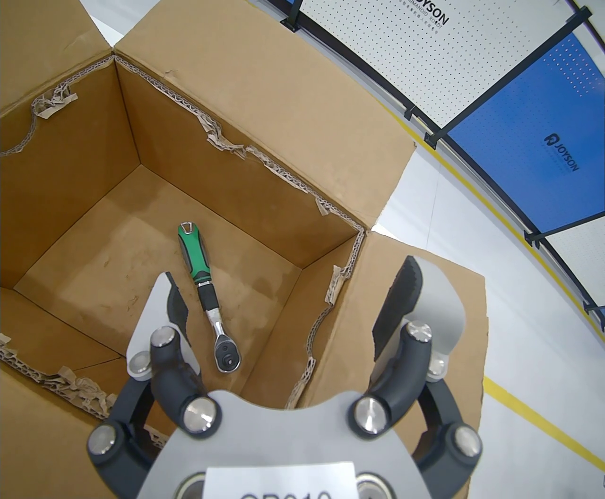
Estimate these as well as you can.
How far away does the wrench near (199, 263) sit from the point where this was shot in metres? Just the number. Answer: 0.289
Which has more distance from the camera: the point at (291, 91) or the point at (243, 283)? Answer: point at (243, 283)
which one closer to camera, the point at (204, 125) or the point at (471, 153)? Answer: point at (204, 125)
Which sits closer to the camera, the point at (75, 492) or the point at (103, 143), in this frame? Answer: point at (75, 492)
If you measured straight from the wrench near (199, 263) to the point at (291, 91) with a ruler, what would you get in metres? Just the number. Answer: 0.223
